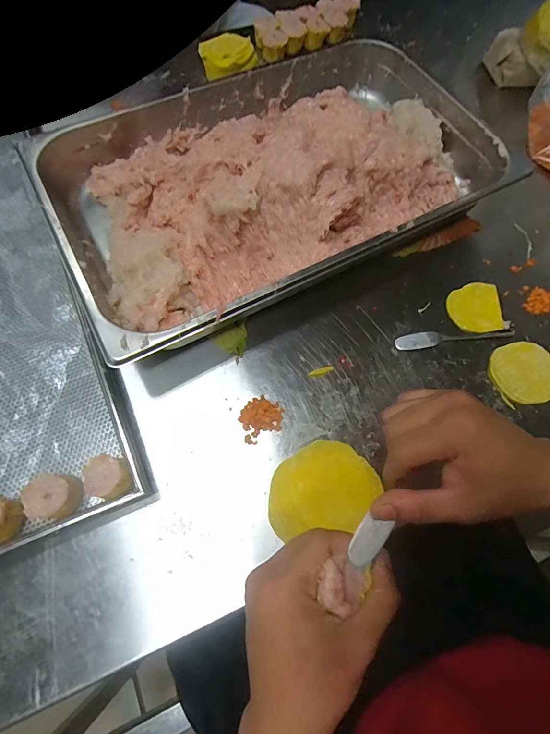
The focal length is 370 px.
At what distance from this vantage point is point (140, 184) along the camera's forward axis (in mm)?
444

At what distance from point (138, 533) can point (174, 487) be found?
0.050 meters

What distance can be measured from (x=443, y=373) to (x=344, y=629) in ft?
0.930

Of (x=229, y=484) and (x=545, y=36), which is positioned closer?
(x=229, y=484)

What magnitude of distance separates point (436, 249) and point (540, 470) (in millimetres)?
315

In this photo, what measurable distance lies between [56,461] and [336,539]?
0.284 m

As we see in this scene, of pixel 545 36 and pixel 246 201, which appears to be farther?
pixel 545 36

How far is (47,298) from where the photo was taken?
42.1 centimetres

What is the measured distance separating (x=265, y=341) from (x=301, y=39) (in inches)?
20.65

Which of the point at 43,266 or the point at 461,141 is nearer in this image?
the point at 43,266

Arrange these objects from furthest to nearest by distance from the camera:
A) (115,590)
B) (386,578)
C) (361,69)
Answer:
(361,69) > (115,590) > (386,578)

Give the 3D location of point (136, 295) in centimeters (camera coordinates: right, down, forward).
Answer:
(-15.2, -7.8, 40.2)

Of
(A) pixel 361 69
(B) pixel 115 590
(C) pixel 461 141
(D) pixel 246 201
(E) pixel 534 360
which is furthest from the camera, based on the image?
(A) pixel 361 69

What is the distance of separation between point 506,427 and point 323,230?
250mm

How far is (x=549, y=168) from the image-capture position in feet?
1.721

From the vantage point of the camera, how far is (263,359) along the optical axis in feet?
1.340

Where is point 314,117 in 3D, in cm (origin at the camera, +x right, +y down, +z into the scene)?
(4.7, -29.3, 43.4)

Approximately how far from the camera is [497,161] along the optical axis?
0.455 meters

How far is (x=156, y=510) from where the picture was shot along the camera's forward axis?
1.146 ft

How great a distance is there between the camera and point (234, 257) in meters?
0.431

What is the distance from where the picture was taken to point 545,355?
417 mm

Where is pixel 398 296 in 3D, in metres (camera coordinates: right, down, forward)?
(0.148, -0.085, 0.444)

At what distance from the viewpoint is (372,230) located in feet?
1.390
